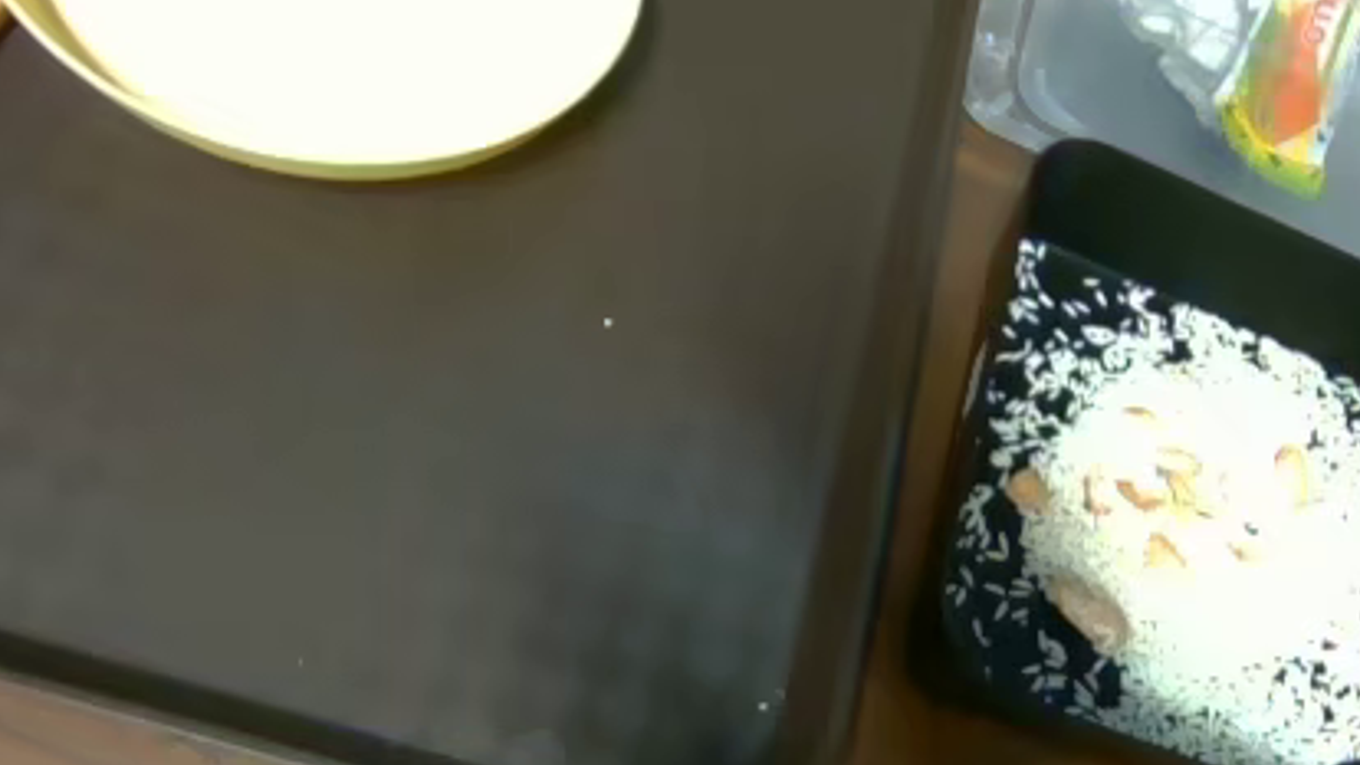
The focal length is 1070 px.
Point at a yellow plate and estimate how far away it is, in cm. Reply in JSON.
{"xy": [349, 31], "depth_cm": 32.6}
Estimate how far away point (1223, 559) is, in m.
0.331
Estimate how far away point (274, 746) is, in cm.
24.1
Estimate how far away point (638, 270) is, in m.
0.319
